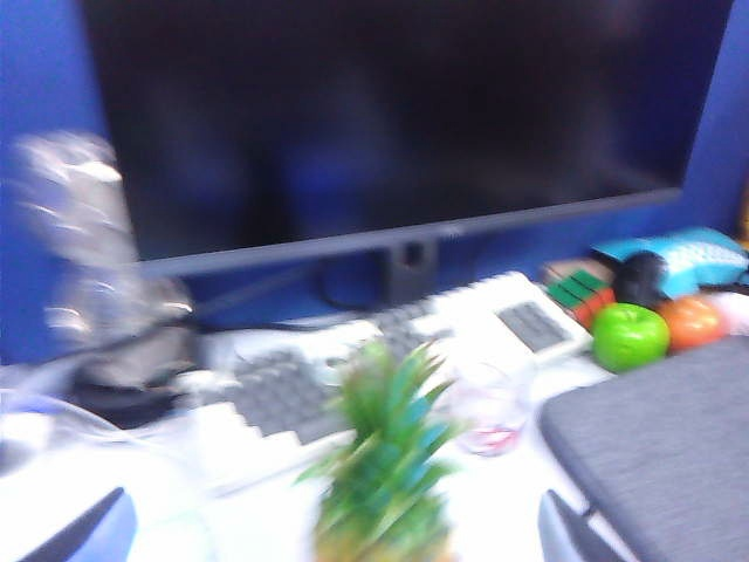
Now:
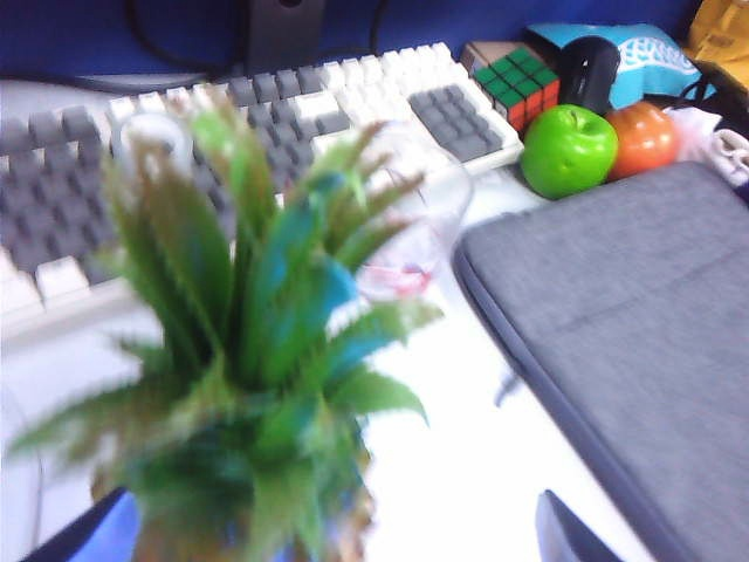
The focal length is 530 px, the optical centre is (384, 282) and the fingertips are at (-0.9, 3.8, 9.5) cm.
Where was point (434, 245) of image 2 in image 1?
[516, 410]
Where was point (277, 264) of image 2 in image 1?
[396, 394]
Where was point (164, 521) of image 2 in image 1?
[341, 522]
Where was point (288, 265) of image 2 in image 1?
[401, 394]
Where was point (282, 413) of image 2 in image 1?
[402, 463]
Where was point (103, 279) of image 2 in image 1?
[309, 441]
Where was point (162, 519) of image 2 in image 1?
[340, 520]
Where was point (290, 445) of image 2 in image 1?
[405, 480]
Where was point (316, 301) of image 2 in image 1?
[411, 409]
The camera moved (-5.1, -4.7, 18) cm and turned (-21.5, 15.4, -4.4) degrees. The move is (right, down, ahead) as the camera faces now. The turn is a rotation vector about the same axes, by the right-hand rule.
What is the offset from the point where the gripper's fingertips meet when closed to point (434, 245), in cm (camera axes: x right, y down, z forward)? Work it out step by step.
Match in image 1: (516, 410)
Lens distortion: small
Corrected for the turn = (516, 410) rotated by (21.5, -15.4, 4.4) degrees = (366, 210)
Disparity in x = 366 - 434 = -68 px
Pixels from centre = 366 - 384 = -18 px
Depth = (focal length × move right - pixels from centre × move ahead) / disparity = (530 × (-5.1) - (-18) × 18) / (-68) = (-2703 - (-324)) / (-68) = -2379 / (-68) = 35.0 cm
Right of the camera = (x - centre x) × depth / focal length = (434 - 384) × 35.0 / 530 = 3.3 cm
Down from the camera = (y - centre y) × depth / focal length = (245 - 282) × 35.0 / 530 = -2.4 cm
From the fingertips = (right, down, depth) - fingertips = (3.3, -2.4, 35.0) - (-0.9, 3.8, 9.5) = (4.2, -6.2, 25.5) cm
Between the fingers? no
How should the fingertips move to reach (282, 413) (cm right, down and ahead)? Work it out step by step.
Match in image 1: (402, 463)
Lens distortion: small
Corrected for the turn = (402, 463) rotated by (21.5, -15.4, 4.4) degrees = (252, 254)
Disparity in y = 254 - 413 = -159 px
Pixels from centre = 254 - 282 = -28 px
Depth = (focal length × move down - pixels from centre × move ahead) / disparity = (530 × (-4.7) - (-28) × 18) / (-159) = (-2491 - (-504)) / (-159) = -1987 / (-159) = 12.5 cm
Right of the camera = (x - centre x) × depth / focal length = (282 - 384) × 12.5 / 530 = -2.4 cm
Down from the camera = (y - centre y) × depth / focal length = (413 - 282) × 12.5 / 530 = 3.1 cm
From the fingertips = (right, down, depth) - fingertips = (-2.4, 3.1, 12.5) - (-0.9, 3.8, 9.5) = (-1.5, -0.7, 3.0) cm
Between the fingers? no
